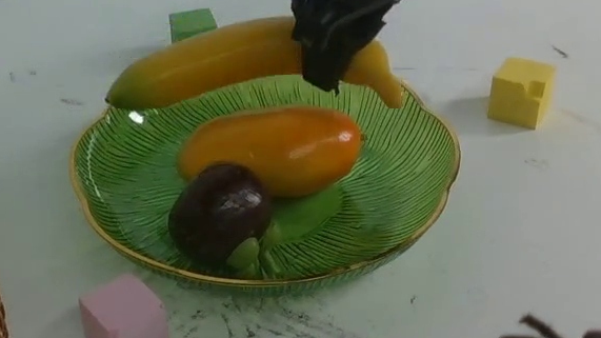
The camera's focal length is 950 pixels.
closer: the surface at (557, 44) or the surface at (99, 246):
the surface at (99, 246)
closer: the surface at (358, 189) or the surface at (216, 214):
the surface at (216, 214)
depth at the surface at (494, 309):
551 millimetres
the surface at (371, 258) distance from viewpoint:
559 millimetres
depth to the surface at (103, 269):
571 millimetres
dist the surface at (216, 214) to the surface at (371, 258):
94 millimetres
